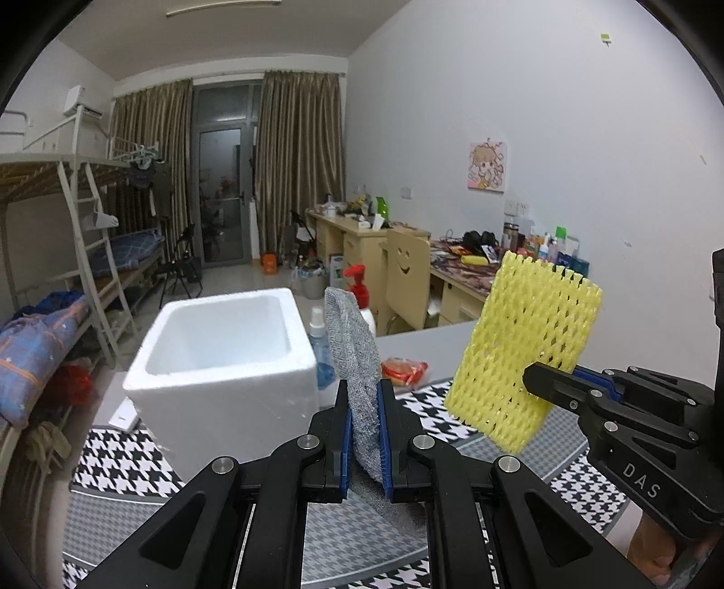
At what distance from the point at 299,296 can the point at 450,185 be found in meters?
1.707

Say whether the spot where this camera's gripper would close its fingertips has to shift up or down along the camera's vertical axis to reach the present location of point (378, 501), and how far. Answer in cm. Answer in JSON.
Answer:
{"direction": "down", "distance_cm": 3.9}

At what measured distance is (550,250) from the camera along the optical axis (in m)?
1.026

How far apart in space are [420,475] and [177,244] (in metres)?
2.873

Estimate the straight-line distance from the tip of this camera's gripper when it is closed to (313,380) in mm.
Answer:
101

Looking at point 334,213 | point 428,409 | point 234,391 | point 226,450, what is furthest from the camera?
point 334,213

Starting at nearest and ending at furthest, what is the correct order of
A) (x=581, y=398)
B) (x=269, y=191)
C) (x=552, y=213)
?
1. (x=581, y=398)
2. (x=552, y=213)
3. (x=269, y=191)

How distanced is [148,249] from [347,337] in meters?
3.351

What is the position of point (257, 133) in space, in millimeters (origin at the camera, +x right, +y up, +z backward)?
(-1392, 2364, -2873)

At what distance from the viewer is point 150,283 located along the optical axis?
98.19 inches

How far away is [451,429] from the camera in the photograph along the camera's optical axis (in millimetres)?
353

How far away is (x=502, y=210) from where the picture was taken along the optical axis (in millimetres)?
1329

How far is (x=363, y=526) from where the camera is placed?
226 mm

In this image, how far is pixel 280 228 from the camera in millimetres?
3435

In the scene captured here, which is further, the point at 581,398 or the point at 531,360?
the point at 531,360

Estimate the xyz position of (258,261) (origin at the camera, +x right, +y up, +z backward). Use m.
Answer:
(-1.469, 0.752, -3.643)

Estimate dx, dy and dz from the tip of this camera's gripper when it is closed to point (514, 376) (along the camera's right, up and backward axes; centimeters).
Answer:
(9.2, -0.2, -2.0)

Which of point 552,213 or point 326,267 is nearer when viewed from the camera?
point 552,213

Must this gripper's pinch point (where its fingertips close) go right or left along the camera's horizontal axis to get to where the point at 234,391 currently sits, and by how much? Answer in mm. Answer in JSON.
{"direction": "left", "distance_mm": 102}

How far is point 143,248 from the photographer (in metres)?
2.328

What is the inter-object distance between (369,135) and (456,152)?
1.526 m

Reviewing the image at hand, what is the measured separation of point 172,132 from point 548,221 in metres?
3.973

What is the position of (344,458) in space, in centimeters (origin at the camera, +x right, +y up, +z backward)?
(-0.6, -4.3, -7.7)

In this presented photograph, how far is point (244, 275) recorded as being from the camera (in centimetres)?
322.2

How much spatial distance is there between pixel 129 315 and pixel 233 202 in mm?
2336

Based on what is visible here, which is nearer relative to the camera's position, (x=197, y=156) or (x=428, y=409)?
(x=428, y=409)

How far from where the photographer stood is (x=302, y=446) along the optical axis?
77 mm
